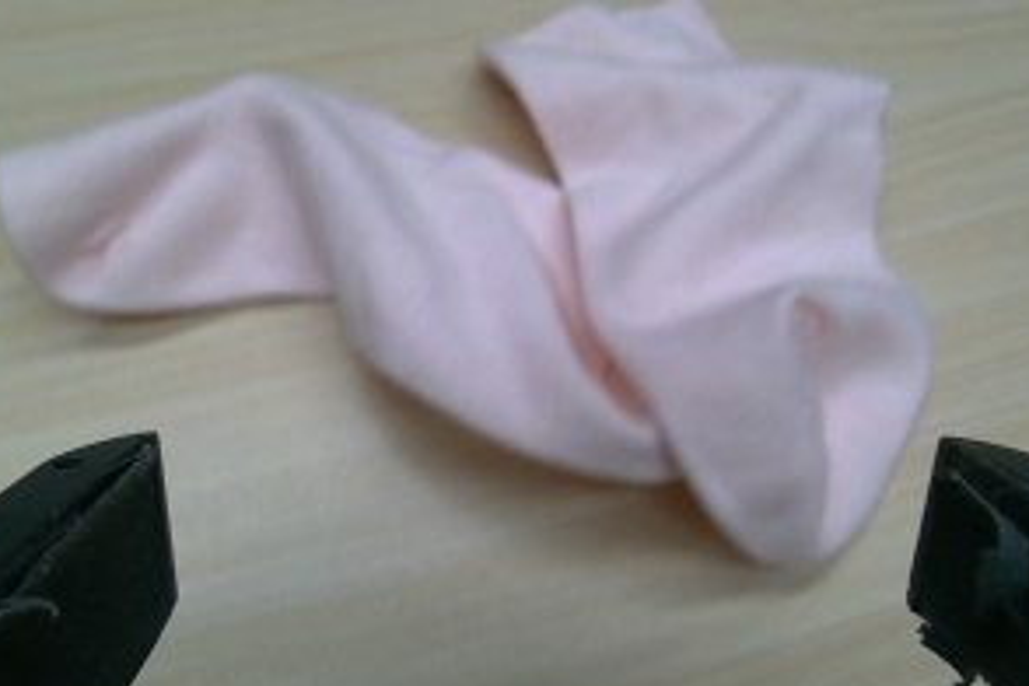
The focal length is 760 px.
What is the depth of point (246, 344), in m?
0.171
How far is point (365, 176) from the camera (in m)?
0.169
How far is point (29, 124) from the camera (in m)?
0.200
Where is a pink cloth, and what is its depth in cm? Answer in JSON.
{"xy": [649, 313], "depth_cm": 15.3}
